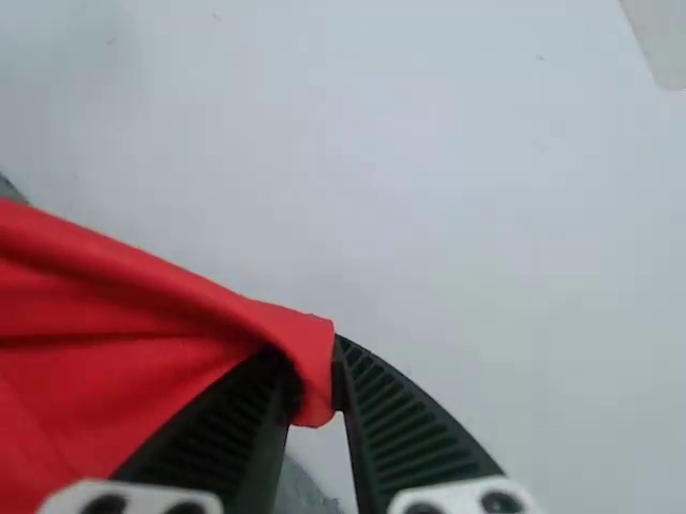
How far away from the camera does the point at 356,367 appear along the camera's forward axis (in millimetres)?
115

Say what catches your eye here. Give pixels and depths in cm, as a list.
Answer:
- pale wall (429, 161): 32.0 cm

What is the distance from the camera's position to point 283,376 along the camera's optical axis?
0.375ft

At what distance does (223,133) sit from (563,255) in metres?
0.246

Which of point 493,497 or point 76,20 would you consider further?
point 76,20

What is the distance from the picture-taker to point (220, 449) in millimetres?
87

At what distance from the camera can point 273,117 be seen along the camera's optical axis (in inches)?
12.09

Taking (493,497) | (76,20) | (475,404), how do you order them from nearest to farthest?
(493,497) → (76,20) → (475,404)

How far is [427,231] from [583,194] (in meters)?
0.114

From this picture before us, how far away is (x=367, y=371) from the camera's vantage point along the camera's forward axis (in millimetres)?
113

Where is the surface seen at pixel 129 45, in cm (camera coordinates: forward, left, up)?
(29.2, 13.5, 12.8)

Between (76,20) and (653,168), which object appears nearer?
(76,20)

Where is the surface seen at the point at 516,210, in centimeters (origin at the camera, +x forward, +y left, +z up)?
(33.3, -11.2, 3.2)

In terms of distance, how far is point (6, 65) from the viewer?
301 mm

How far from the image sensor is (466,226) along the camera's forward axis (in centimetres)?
32.8

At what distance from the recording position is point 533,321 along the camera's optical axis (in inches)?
13.60

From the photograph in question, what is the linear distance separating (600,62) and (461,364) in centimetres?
23.1

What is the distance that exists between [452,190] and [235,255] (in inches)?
6.21
